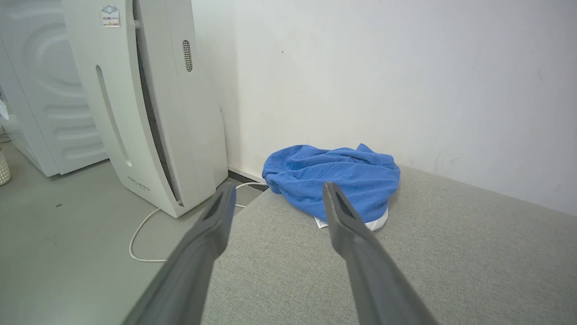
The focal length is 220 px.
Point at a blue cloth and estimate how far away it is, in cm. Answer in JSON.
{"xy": [303, 166], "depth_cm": 45.1}
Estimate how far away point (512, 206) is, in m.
0.375
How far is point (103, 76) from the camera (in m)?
0.664
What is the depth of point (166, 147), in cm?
74.0
